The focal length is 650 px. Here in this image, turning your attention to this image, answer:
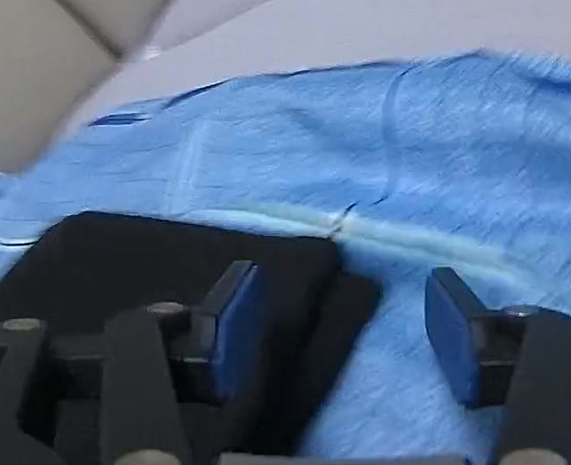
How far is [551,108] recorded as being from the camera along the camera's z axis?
19.4cm

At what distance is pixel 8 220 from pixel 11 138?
7.93 inches

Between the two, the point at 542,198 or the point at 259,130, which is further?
the point at 259,130

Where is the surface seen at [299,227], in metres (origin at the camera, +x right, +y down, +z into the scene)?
(0.005, -0.002, 0.230)

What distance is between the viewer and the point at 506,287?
0.563 feet

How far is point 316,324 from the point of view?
0.645 ft

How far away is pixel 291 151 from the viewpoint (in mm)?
257

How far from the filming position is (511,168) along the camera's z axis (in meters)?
0.195

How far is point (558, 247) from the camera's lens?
174 mm

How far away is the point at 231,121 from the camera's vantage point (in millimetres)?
289

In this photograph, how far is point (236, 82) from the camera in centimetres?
30.4

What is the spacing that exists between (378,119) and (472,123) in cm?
3.8

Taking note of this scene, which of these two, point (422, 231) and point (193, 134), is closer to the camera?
point (422, 231)

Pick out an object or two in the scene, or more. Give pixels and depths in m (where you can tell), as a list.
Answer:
- pants [165, 252]
- cloth [527, 173]: 0.191 m

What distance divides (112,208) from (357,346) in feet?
0.567

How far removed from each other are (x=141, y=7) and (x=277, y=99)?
1.679 ft

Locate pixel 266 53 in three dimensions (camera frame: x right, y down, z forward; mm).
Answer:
(-13, -114, 416)
